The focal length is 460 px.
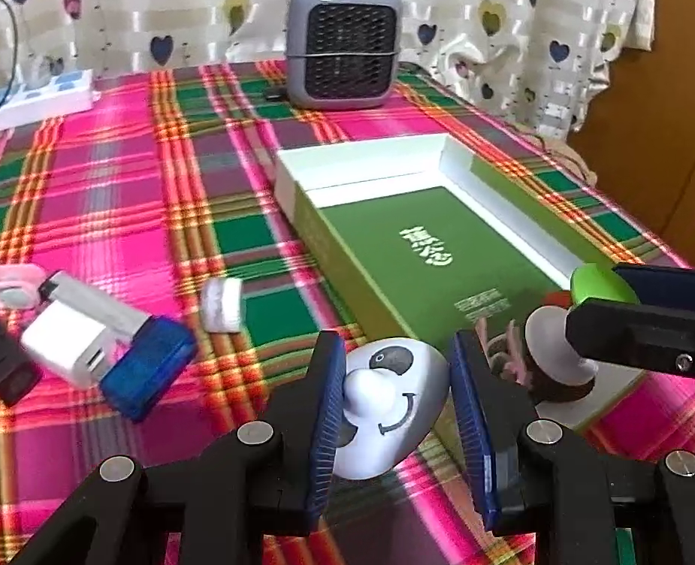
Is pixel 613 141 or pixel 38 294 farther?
pixel 613 141

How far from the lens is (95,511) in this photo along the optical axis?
0.061 m

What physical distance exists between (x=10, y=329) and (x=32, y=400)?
0.173ft

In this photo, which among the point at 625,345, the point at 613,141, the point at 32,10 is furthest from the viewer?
the point at 613,141

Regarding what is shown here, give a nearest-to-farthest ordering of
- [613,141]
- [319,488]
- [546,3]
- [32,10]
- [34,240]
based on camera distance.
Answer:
[319,488], [34,240], [32,10], [546,3], [613,141]

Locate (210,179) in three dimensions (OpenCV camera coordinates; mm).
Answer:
(-107, -76, 338)

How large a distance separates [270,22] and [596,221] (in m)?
0.580

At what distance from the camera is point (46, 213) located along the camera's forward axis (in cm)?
28.5

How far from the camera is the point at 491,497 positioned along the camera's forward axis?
71mm

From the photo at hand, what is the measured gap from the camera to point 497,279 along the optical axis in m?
0.278

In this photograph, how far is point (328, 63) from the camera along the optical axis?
16.22 inches

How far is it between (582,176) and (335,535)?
758 millimetres

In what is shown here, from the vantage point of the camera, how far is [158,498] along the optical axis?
2.77 inches

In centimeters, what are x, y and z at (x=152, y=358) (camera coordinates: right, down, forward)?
(-9.0, 3.6, 19.9)

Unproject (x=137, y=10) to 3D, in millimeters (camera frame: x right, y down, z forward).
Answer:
(-320, -381, 542)

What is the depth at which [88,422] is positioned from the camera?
0.601ft

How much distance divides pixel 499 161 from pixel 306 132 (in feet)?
0.604

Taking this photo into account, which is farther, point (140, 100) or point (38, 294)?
point (140, 100)

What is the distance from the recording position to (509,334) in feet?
0.730

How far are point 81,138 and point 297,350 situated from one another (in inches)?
12.37

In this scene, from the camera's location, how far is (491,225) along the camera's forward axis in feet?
1.053

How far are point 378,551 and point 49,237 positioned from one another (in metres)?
0.272

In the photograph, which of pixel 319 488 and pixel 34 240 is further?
pixel 34 240
